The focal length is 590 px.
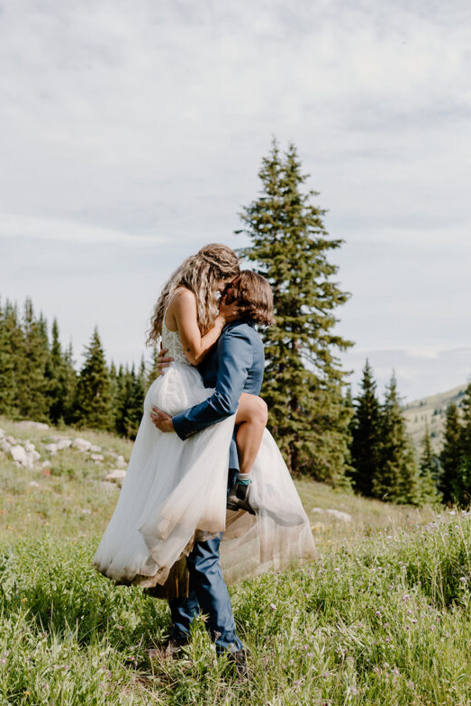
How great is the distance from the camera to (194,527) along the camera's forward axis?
10.9 feet

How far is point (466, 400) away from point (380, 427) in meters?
11.3

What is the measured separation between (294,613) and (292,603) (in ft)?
0.53

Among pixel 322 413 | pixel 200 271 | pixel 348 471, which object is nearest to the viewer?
pixel 200 271

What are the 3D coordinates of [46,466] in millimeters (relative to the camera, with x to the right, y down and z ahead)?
(-5244, 3127, 16467)

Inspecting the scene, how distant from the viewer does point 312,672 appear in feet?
10.4

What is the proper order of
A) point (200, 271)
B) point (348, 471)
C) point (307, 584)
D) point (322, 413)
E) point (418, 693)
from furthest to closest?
point (348, 471)
point (322, 413)
point (307, 584)
point (200, 271)
point (418, 693)

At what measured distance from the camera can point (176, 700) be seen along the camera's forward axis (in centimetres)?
306

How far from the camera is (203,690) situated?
3.04 meters

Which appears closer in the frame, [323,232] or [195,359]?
[195,359]

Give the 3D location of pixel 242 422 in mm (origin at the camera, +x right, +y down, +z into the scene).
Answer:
(44, 427, 3644)

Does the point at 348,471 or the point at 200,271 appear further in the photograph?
the point at 348,471

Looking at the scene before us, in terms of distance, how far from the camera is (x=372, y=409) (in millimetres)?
43790

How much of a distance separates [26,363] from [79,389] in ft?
34.7

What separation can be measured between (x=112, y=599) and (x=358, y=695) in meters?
2.00

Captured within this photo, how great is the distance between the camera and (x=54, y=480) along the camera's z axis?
15.3 metres

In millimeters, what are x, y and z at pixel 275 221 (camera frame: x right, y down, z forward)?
(1628, -5423, 24049)

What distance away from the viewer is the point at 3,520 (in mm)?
10408

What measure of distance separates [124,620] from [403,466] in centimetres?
4016

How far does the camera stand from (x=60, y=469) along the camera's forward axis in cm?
1644

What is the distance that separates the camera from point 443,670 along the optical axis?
3010mm

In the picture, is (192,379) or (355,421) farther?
(355,421)

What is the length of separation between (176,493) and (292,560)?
1.07 meters
